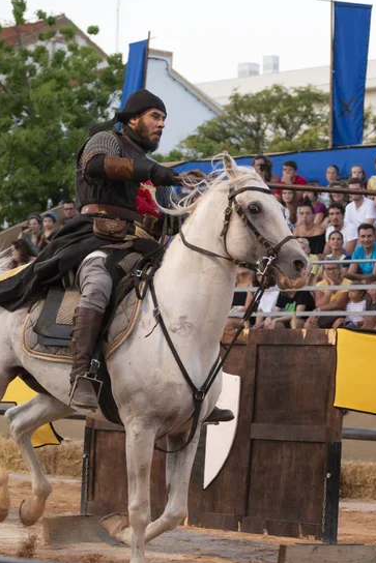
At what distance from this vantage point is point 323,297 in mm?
12085

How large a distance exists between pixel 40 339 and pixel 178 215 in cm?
128

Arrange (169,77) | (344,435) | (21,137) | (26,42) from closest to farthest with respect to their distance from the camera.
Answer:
1. (344,435)
2. (21,137)
3. (26,42)
4. (169,77)

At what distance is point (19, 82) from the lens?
32371 mm

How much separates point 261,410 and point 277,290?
151 inches

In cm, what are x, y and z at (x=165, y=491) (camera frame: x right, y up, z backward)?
(-20, -183, -913)

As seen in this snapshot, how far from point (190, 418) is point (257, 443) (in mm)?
1982

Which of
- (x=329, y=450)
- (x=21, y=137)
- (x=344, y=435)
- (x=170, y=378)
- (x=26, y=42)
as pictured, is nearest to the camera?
(x=170, y=378)

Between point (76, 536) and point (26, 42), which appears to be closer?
point (76, 536)

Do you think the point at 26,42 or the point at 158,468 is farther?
the point at 26,42

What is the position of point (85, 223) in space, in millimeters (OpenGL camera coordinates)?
(-728, 415, -7410)

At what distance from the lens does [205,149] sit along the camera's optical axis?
41057 millimetres

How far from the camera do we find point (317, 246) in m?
13.3

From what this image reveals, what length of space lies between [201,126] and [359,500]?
3567cm

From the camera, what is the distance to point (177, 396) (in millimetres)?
6411

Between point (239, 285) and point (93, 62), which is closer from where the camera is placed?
point (239, 285)

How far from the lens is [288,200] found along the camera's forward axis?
46.0ft

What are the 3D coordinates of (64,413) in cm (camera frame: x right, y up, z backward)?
(-94, -101, -799)

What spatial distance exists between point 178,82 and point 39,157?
19422 mm

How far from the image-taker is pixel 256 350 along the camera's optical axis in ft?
28.2

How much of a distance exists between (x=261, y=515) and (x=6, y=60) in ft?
85.6

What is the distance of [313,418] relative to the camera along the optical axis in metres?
8.09

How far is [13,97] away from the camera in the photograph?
3195 cm
